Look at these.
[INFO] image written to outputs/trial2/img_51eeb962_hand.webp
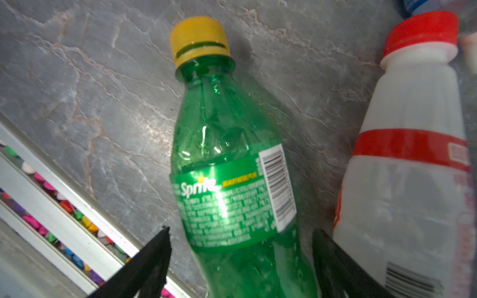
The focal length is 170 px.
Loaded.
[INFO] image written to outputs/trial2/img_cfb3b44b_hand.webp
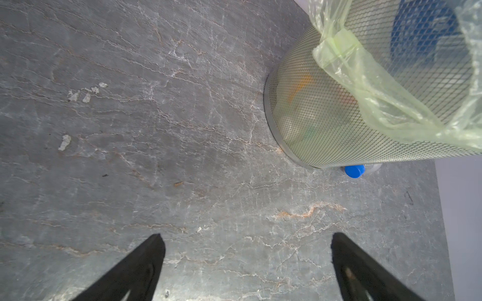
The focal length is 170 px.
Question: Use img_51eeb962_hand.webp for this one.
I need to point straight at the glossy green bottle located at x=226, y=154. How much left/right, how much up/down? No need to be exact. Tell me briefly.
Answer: Move 0 cm to the left and 5 cm up.

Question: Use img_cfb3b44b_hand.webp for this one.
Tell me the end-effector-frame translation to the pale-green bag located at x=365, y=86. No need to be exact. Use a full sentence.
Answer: The pale-green bag located at x=365, y=86 is 10 cm to the right, 7 cm up and 9 cm forward.

